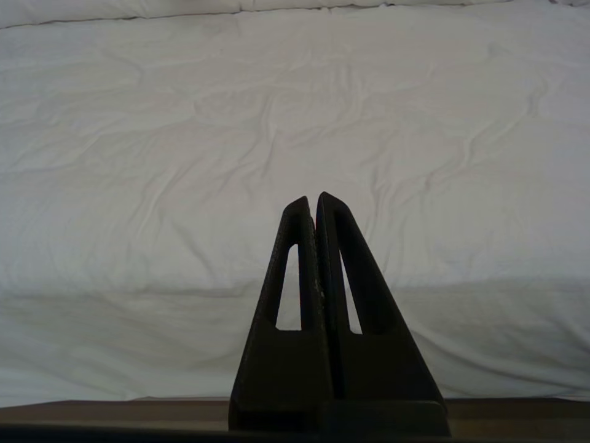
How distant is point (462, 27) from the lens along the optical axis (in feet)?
3.325

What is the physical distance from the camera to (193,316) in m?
0.479

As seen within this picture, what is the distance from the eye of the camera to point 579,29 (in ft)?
3.226

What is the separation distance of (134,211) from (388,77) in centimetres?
56.8

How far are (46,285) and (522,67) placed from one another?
36.98 inches

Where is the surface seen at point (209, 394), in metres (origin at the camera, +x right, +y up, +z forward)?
(-0.124, -0.252, 0.570)

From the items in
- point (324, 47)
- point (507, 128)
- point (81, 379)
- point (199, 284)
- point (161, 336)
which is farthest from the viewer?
point (324, 47)

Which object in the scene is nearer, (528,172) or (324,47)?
(528,172)

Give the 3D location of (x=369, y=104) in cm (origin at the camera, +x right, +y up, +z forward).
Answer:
(13.2, 20.8, 71.6)

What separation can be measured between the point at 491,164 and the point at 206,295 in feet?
1.430

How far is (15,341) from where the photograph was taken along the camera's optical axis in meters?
0.516

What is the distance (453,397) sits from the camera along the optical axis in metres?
0.559

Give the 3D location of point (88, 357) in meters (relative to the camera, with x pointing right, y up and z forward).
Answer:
(-0.290, -0.191, 0.539)

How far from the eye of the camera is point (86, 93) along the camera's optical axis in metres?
0.761

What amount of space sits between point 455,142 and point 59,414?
2.437ft

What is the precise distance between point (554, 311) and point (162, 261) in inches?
18.29

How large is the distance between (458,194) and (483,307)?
14.8cm

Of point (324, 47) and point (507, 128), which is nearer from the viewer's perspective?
point (507, 128)

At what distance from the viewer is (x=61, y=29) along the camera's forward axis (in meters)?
1.034

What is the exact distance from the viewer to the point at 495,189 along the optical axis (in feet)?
1.763

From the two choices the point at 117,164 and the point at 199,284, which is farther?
the point at 117,164

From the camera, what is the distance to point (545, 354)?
0.504 meters

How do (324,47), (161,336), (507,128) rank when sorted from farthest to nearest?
(324,47), (507,128), (161,336)
